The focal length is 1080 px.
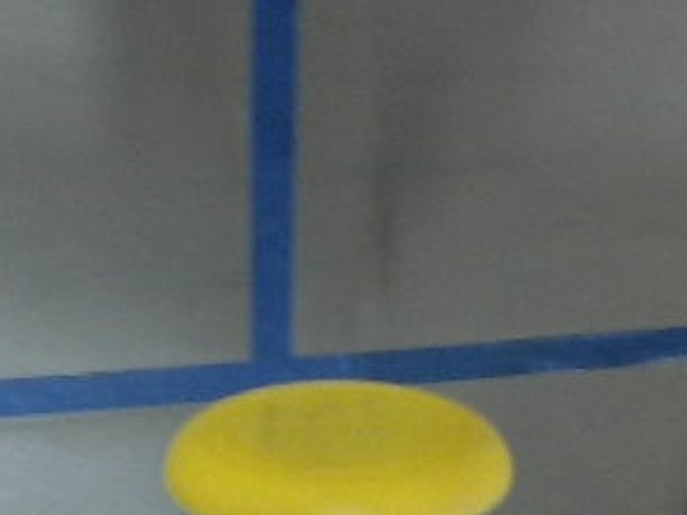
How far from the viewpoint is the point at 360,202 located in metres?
0.257

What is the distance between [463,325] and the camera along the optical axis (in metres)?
0.270

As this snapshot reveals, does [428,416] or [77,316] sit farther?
[77,316]

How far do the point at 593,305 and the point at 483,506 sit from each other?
0.144 m

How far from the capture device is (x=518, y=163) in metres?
0.262

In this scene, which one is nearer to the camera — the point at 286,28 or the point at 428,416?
the point at 428,416

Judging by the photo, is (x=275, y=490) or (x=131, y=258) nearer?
(x=275, y=490)

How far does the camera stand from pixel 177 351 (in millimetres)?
259

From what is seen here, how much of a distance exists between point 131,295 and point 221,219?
2.8 cm

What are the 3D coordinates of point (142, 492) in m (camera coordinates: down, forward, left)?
(0.060, 0.269, 0.051)

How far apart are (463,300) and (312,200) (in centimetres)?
4.6

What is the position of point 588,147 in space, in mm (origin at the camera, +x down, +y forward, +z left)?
(-26, 264, -57)

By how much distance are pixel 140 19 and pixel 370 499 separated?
139mm

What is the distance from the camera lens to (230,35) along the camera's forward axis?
239mm

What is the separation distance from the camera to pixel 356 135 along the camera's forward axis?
25.2 centimetres

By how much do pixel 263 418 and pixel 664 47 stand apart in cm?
15.9

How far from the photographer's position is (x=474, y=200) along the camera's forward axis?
262 millimetres

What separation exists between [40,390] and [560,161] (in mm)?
136

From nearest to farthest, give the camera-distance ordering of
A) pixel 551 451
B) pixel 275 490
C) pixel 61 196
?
pixel 275 490
pixel 61 196
pixel 551 451

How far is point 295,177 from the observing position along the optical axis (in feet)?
0.827

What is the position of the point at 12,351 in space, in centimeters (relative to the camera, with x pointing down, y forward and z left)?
(2.2, 24.9, 7.8)

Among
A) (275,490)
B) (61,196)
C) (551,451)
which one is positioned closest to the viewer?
(275,490)

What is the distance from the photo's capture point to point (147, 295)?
0.829ft
